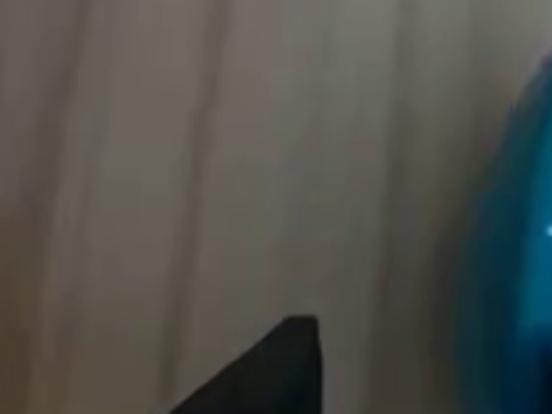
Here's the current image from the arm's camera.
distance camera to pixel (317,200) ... 15cm
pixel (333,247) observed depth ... 15cm
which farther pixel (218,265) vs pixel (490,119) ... pixel (490,119)
